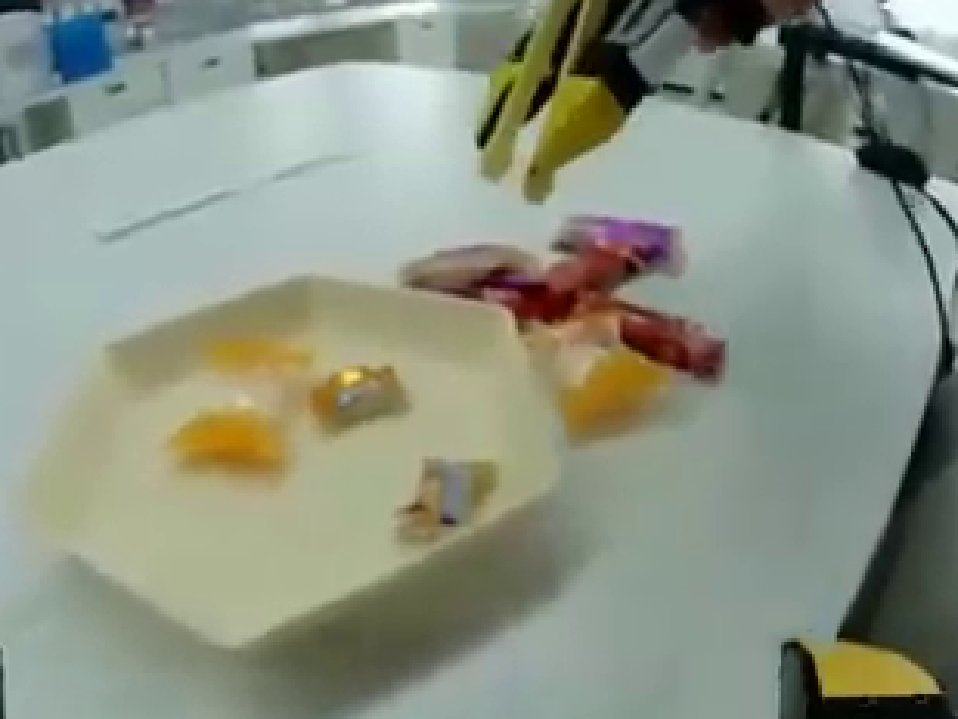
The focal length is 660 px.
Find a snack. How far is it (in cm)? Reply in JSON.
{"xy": [354, 395], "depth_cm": 28.3}
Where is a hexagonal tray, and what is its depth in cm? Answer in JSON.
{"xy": [237, 556], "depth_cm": 22.5}
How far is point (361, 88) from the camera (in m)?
1.032
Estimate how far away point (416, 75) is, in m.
1.090
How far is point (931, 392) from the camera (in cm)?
26.5
